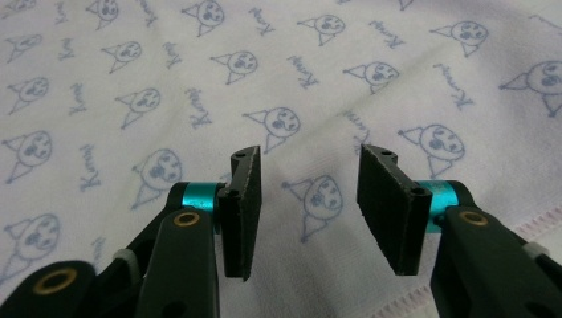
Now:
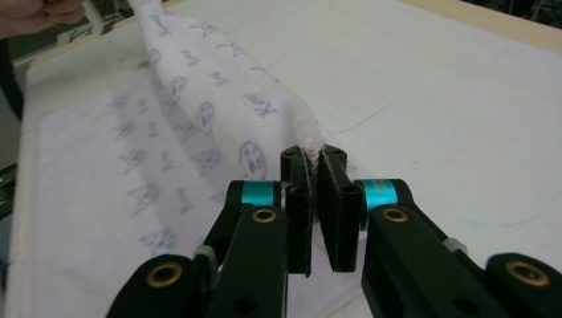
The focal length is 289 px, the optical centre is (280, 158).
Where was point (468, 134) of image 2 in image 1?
out of view
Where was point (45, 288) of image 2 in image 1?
out of view
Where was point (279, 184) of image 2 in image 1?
on the gripper
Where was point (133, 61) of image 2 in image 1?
out of view
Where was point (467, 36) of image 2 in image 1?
out of view
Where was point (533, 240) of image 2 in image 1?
out of view
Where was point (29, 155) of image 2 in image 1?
out of view
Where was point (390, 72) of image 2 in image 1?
out of view
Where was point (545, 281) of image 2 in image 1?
on the gripper
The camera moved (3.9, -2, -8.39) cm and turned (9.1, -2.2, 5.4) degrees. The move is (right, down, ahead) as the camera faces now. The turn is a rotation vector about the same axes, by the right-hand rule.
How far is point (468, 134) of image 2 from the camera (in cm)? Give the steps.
In image 1: out of view, so can't triangulate
Estimated depth ≈ 22.7 cm
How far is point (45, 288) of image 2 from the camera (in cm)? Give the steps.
In image 1: out of view, so can't triangulate
Estimated depth ≈ 21.2 cm
